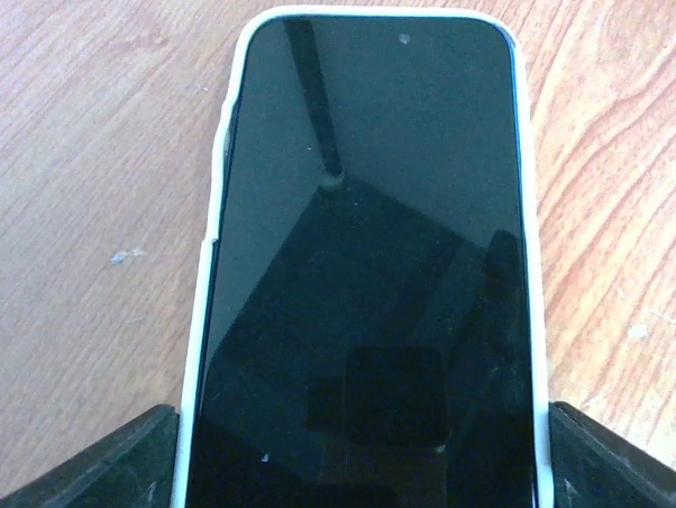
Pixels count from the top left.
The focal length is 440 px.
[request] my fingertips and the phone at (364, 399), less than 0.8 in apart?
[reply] Yes.
